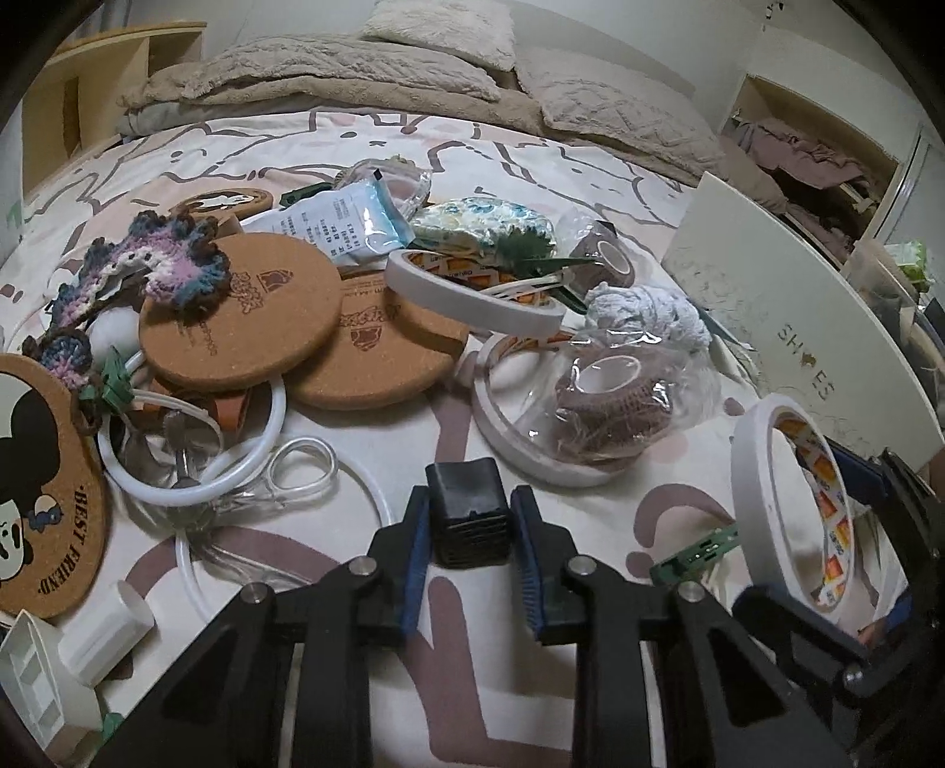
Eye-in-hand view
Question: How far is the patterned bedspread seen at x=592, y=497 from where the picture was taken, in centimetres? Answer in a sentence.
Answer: The distance between the lens and the patterned bedspread seen at x=592, y=497 is 13.9 centimetres.

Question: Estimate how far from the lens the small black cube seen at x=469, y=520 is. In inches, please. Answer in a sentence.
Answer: From where the picture was taken, the small black cube seen at x=469, y=520 is about 4.0 inches away.

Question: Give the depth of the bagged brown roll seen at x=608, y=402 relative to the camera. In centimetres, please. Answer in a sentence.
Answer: The camera sees the bagged brown roll seen at x=608, y=402 at a depth of 12.3 centimetres.

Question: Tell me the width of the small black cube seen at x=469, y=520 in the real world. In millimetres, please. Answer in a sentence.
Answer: A gripper closing on the small black cube seen at x=469, y=520 needs an opening of about 24 millimetres.

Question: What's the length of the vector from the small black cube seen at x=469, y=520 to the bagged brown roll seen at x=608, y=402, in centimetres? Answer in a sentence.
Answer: A straight line from the small black cube seen at x=469, y=520 to the bagged brown roll seen at x=608, y=402 would be 6.4 centimetres long.

